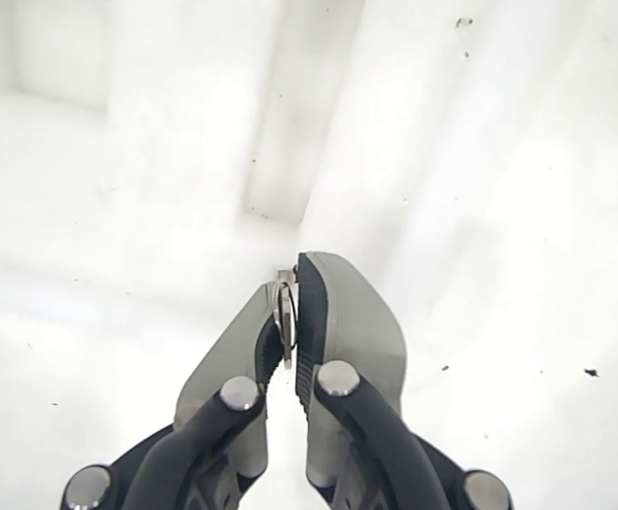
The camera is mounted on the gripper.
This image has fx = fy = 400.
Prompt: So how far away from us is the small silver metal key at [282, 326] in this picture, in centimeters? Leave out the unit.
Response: 11.0

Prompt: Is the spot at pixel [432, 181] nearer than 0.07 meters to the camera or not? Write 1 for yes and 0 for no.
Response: 0

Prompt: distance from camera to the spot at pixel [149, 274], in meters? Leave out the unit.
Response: 0.183

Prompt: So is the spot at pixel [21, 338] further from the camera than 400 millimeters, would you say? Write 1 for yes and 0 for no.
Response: 0

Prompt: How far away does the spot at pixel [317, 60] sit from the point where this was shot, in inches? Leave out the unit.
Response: 5.2

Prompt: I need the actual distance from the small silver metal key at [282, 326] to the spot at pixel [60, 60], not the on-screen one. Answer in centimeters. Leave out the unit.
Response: 12.3

